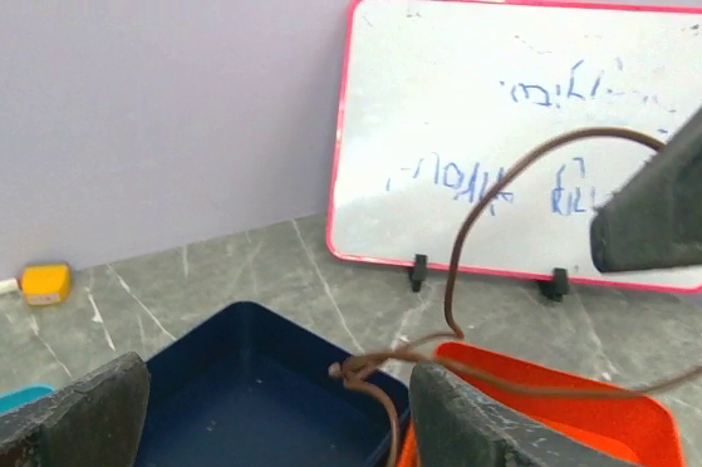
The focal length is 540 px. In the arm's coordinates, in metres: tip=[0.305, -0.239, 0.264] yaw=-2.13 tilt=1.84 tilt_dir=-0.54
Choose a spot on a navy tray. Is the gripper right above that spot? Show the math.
Navy tray: at (265, 442)
Where the gripper would land: below the picture
Error right in the picture ≈ -0.008 m
Error up in the picture ≈ 0.177 m
Picture right, in the arm's axes = (cos(yaw), sin(yaw)) = (cos(-2.13), sin(-2.13)) = (-0.531, -0.848)
Picture up, in the arm's axes = (-sin(yaw), cos(yaw)) = (0.848, -0.531)
Move = error right * picture right + error up * picture up = -0.008 * (-0.531, -0.848) + 0.177 * (0.848, -0.531) = (0.154, -0.087) m
Target = tip + move = (0.305, -0.239) + (0.154, -0.087) = (0.459, -0.326) m
Length of the move = sqrt(0.154^2 + (-0.087)^2) = 0.177 m
Lined up (within 0.02 m)? 0.177 >= 0.02, so no
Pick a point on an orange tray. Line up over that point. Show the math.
Orange tray: at (627, 427)
Where the gripper would land: below the picture
Error right in the picture ≈ 0.285 m
Error up in the picture ≈ 0.190 m
Picture right, in the arm's axes = (cos(yaw), sin(yaw)) = (cos(-2.13), sin(-2.13)) = (-0.531, -0.848)
Picture up, in the arm's axes = (-sin(yaw), cos(yaw)) = (0.848, -0.531)
Move = error right * picture right + error up * picture up = 0.285 * (-0.531, -0.848) + 0.190 * (0.848, -0.531) = (0.010, -0.343) m
Target = tip + move = (0.305, -0.239) + (0.010, -0.343) = (0.315, -0.582) m
Length of the move = sqrt(0.010^2 + (-0.343)^2) = 0.343 m
Lined up before moving (within 0.02 m)? 0.343 >= 0.02, so no
